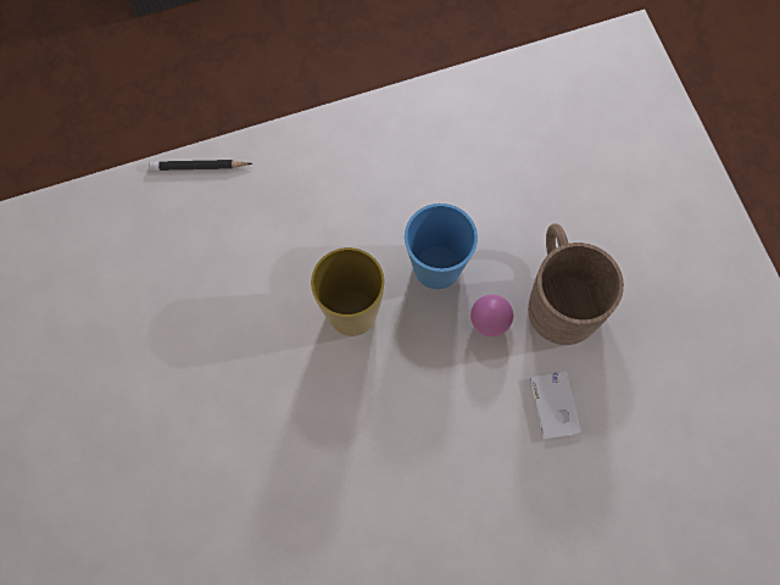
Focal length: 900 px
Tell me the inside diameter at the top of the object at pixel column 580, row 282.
7.3 centimeters

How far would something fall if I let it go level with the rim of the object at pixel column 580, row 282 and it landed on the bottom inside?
7.9 centimeters

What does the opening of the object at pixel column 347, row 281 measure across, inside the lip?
6.3 centimeters

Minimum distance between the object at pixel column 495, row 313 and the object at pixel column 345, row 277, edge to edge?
9.1 centimeters

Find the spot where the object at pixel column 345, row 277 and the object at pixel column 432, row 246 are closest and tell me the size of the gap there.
3.3 centimeters

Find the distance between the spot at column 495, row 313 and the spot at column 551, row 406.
10.7 centimeters

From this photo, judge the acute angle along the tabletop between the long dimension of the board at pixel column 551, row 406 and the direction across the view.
80 deg

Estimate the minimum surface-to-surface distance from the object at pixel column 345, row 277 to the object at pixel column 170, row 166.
17.4 centimeters

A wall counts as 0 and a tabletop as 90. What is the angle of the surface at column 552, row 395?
90 deg

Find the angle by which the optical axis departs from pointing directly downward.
18 deg

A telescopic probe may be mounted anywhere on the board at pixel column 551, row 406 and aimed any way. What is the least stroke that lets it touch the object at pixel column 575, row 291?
2.8 centimeters

